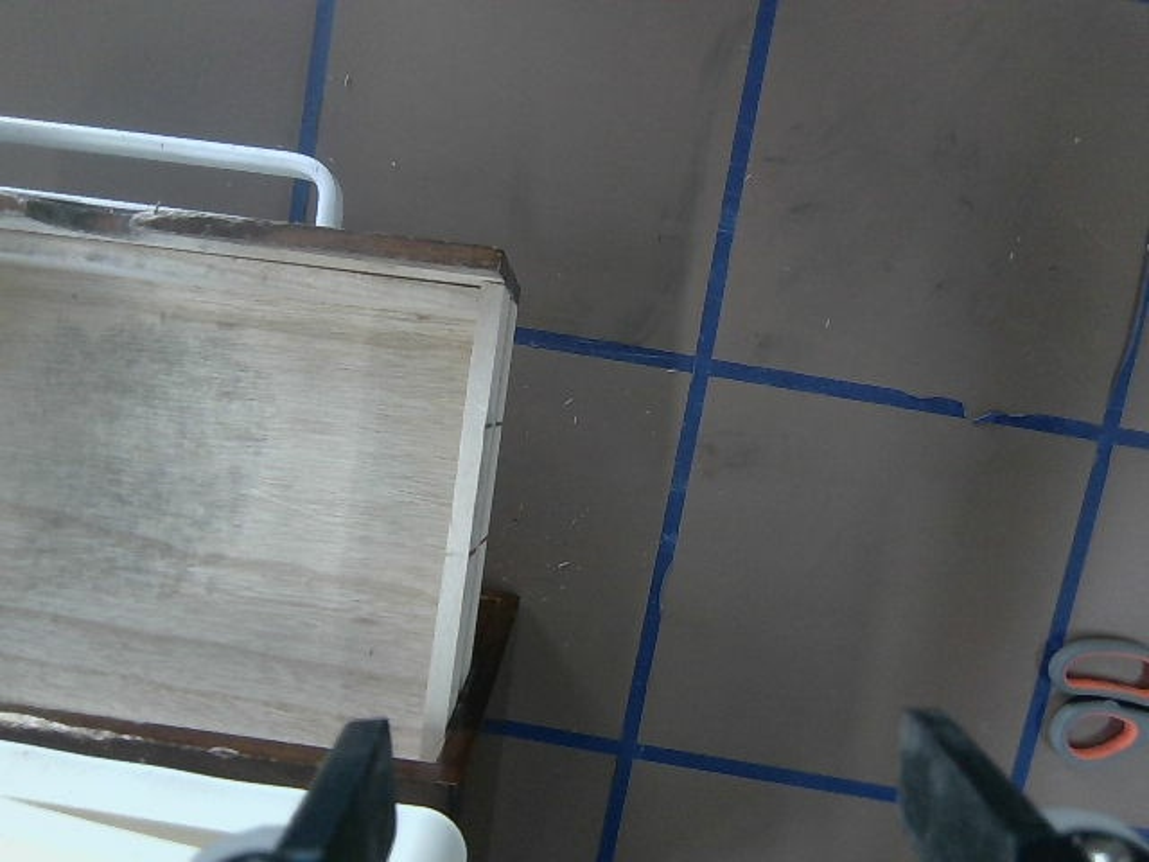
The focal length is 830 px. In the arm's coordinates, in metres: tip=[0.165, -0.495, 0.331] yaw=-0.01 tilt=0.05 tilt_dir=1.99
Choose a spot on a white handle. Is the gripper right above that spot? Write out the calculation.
White handle: at (58, 135)
Going straight down, the gripper lands at: (616, 499)
Error right in the picture ≈ -0.228 m
Error up in the picture ≈ 0.177 m
Picture right, in the arm's axes = (cos(yaw), sin(yaw)) = (cos(-0.01), sin(-0.01)) = (1.000, -0.010)
Picture up, in the arm's axes = (-sin(yaw), cos(yaw)) = (0.010, 1.000)
Move = error right × picture right + error up × picture up = -0.228 × (1.000, -0.010) + 0.177 × (0.010, 1.000) = (-0.226, 0.179) m
Goal = tip + move = (0.165, -0.495) + (-0.226, 0.179) = (-0.061, -0.316) m
Distance to move = √((-0.226)² + 0.179²) = 0.288 m
Lined up (within 0.02 m)? 0.288 ≥ 0.02, so no
